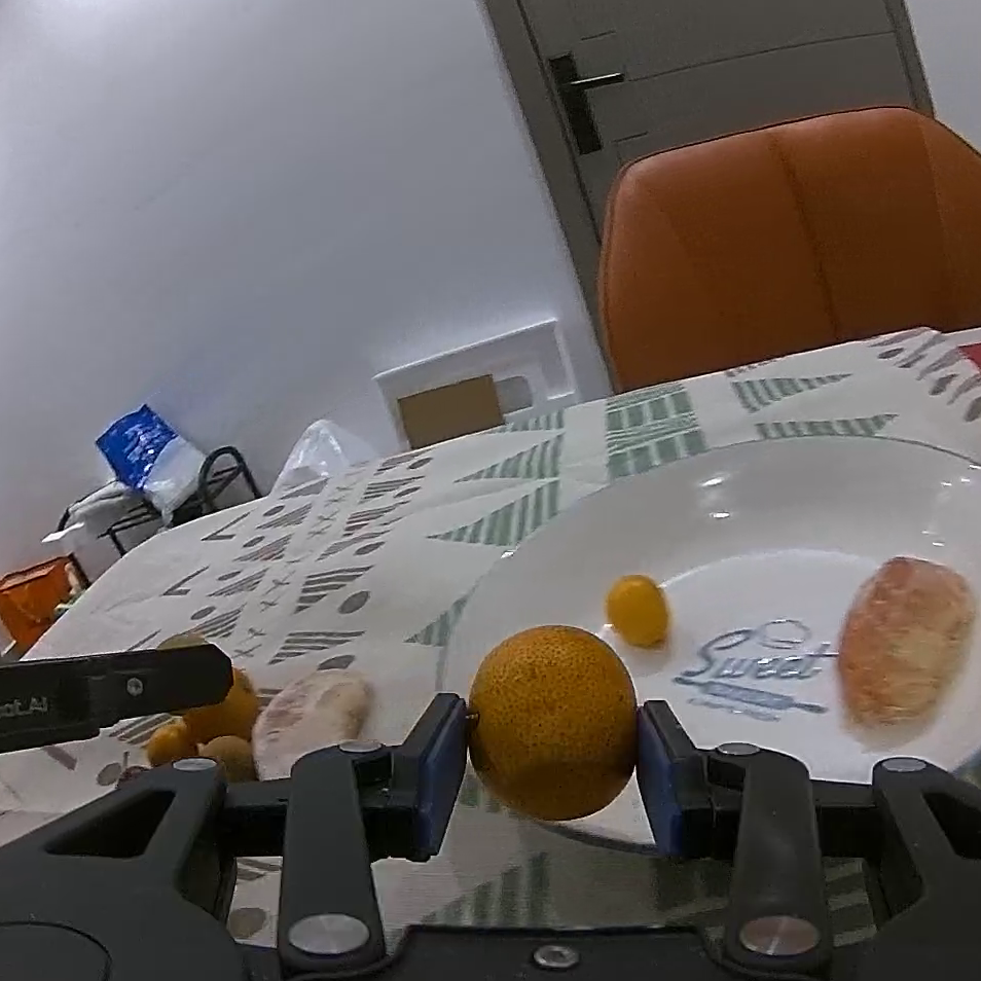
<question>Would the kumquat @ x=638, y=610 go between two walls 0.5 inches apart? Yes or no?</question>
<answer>No</answer>
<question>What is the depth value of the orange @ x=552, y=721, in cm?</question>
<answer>The depth is 12.7 centimetres.</answer>
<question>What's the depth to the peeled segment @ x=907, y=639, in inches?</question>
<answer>It's 8.6 inches away.</answer>
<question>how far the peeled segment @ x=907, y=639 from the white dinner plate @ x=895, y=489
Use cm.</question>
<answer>About 8.1 centimetres, straight-line.</answer>
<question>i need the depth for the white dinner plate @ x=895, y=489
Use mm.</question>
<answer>About 278 millimetres from the camera.</answer>
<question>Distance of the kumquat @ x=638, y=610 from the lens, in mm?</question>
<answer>276 millimetres or so.</answer>
